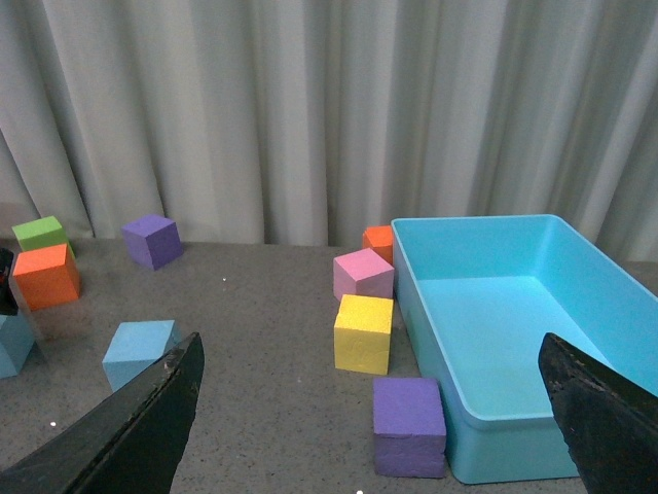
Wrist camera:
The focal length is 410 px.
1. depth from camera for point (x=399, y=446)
Around 33.5 cm.
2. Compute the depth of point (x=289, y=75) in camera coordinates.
57.5 cm or so.
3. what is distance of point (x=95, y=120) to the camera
Depth: 60.9 cm.
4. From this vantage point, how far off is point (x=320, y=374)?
The camera is 46.1 cm from point (x=320, y=374).
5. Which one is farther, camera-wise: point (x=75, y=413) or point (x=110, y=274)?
Probably point (x=110, y=274).
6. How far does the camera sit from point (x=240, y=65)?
About 57.7 cm from the camera.
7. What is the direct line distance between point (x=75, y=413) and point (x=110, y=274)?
It's about 26.9 cm.
